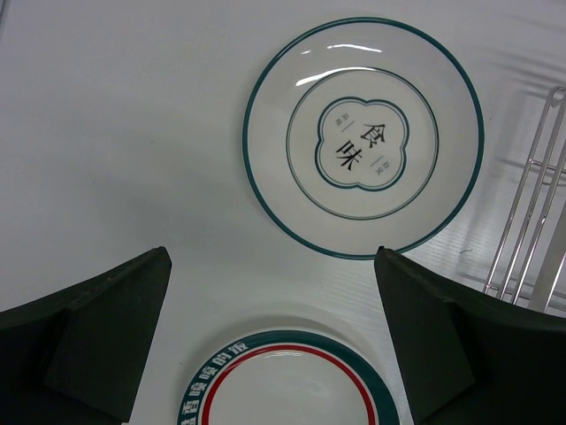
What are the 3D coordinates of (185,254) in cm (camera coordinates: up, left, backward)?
(-3.8, 9.2, -31.6)

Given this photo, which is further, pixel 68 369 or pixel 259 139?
pixel 259 139

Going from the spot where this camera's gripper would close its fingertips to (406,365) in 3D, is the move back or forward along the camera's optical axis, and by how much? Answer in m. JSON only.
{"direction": "back", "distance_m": 0.034}

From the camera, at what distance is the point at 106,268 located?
0.319 m

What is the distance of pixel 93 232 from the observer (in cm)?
31.8

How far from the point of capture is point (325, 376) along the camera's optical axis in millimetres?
313

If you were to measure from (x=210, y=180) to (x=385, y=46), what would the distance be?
191 millimetres

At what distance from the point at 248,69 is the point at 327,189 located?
0.128 metres

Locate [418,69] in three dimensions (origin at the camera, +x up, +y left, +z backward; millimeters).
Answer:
(123, -113, -295)

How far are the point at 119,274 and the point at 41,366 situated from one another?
0.039m

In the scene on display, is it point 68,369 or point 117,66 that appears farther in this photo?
point 117,66

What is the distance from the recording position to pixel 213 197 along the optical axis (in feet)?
1.029

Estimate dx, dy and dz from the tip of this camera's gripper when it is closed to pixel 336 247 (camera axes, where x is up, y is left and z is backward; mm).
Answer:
(-11, -50, -152)

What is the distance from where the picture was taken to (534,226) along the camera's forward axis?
0.306 meters

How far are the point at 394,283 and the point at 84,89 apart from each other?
0.323 m

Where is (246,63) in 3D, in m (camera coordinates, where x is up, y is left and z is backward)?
(0.133, 0.036, -0.307)

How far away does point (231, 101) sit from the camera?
30.9 centimetres

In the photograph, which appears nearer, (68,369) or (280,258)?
(68,369)

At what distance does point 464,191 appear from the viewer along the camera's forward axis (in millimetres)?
293

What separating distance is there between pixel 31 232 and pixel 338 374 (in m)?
0.313

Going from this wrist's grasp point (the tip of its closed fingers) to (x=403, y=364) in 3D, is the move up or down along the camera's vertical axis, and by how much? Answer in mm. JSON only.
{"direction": "down", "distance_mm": 33}

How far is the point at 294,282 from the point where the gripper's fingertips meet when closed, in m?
0.172

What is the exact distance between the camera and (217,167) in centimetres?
31.2

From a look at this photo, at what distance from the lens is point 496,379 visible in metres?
0.067

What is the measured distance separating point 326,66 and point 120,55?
0.611 feet
